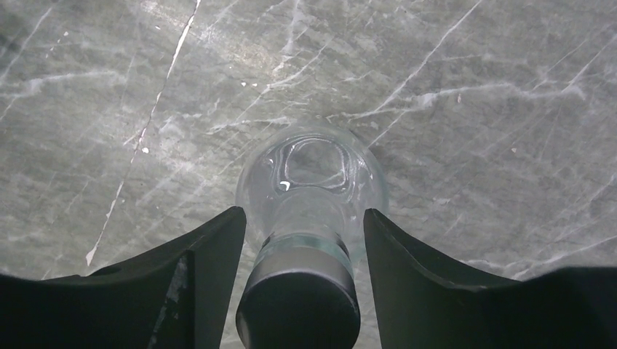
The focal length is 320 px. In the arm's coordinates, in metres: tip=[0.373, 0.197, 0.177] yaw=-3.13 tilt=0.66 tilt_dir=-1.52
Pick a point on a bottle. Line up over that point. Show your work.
Bottle: pixel (311, 183)
Where the gripper would land: (302, 212)
Offset right in the picture: about -0.003 m
Offset up in the picture: about -0.028 m (as if seen from straight overhead; perspective puts the point's pixel above the landing spot)
Picture right, in the arm's axes = (cos(yaw), sin(yaw)) = (cos(-3.13), sin(-3.13)) = (-1.000, -0.012)
Picture up, in the arm's axes = (-sin(yaw), cos(yaw)) = (0.012, -1.000)
Move = offset right * picture right + offset up * picture up = -0.003 * (-1.000, -0.012) + (-0.028) * (0.012, -1.000) = (0.003, 0.028) m
New position = tip + move = (0.373, 0.197) + (0.003, 0.028) = (0.376, 0.225) m
Distance to move = sqrt(0.003^2 + 0.028^2) = 0.028 m
Lined up already (within 0.02 m)? 0.028 >= 0.02, so no
